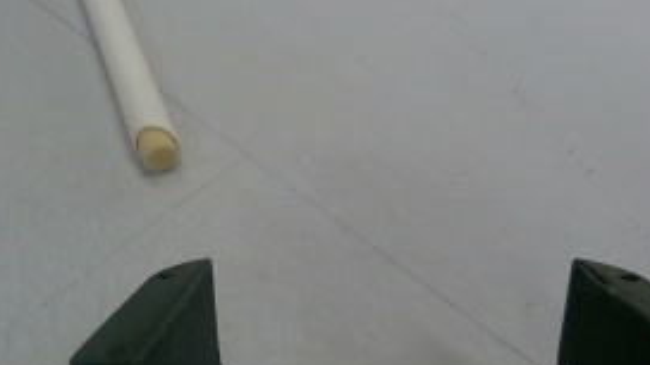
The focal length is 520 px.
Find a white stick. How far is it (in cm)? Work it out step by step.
Location: (142, 103)
Opposite edges: (112, 78), (147, 64)
Size in the image = √((147 − 112)² + (78 − 64)²) = 38 px
Physical size ≈ 1.2 cm
Depth = focal length × physical size / size in the image = 520 × 1.2 / 38 = 16.4 cm
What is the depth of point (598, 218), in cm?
15.6
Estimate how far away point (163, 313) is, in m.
0.074
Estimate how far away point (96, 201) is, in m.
0.147
